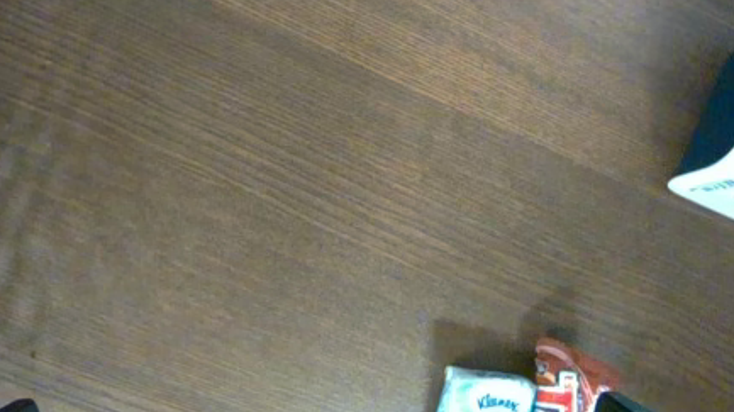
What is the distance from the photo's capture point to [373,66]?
0.36 metres

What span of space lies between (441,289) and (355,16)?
0.18 metres

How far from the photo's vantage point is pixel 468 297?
0.36m

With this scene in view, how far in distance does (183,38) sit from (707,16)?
0.34 meters

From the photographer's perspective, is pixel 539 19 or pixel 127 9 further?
pixel 539 19

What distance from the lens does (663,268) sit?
384 millimetres

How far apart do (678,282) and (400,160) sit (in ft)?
0.68

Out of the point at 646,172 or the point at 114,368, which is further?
the point at 646,172

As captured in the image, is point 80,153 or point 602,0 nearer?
point 80,153

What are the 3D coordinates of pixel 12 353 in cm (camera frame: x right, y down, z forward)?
(-22.0, 9.1, 31.9)

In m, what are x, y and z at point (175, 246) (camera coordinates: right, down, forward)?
(-0.120, 0.026, 0.335)

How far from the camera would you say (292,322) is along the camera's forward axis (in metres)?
0.35

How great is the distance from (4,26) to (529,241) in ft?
1.17

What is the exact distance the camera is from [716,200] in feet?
1.21

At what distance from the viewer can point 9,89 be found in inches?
12.65

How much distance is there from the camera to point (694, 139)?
1.249 ft

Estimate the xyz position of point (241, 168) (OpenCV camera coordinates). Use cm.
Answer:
(-7.9, -2.3, 34.2)

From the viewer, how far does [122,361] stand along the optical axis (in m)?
0.33

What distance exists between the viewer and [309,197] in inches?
13.73

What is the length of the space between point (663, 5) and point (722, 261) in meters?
0.18

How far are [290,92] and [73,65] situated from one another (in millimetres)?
134
